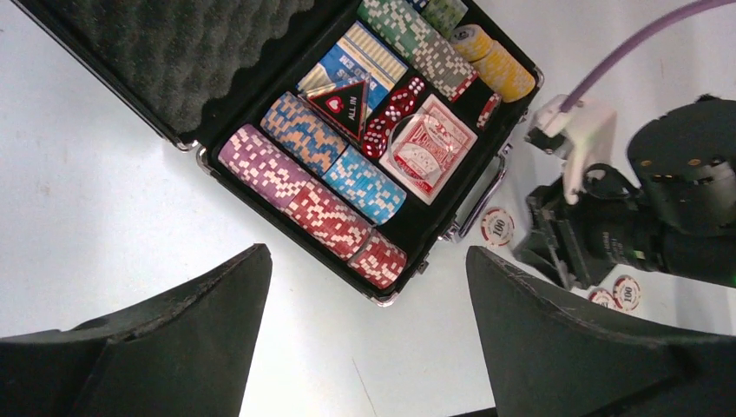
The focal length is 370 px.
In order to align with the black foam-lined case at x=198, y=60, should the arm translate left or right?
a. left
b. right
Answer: a. left
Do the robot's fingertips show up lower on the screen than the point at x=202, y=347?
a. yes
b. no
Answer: b. no
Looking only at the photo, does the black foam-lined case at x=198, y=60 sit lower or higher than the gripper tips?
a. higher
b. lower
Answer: a. higher
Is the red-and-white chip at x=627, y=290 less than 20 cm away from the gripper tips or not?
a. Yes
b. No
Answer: b. No
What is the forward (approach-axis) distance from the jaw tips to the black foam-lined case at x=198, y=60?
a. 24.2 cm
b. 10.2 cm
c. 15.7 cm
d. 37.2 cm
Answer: c. 15.7 cm
